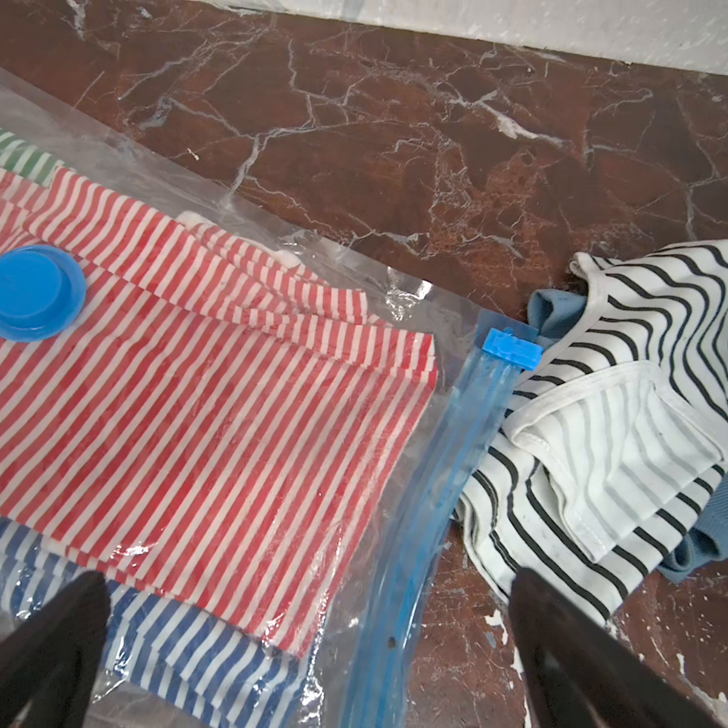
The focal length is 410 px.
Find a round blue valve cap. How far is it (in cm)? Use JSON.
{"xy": [30, 296], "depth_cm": 21.4}
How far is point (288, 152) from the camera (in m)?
0.320
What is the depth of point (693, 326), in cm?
27.2
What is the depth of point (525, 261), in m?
0.324
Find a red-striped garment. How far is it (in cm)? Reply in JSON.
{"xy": [192, 435], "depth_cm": 22.5}
